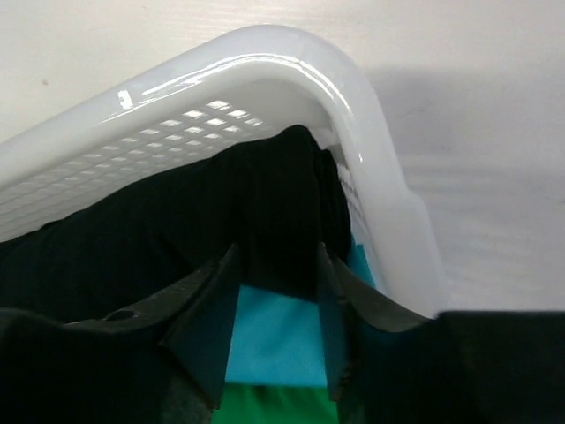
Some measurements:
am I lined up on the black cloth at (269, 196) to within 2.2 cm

Yes.

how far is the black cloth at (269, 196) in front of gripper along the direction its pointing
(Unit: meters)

I'd say 0.024 m.

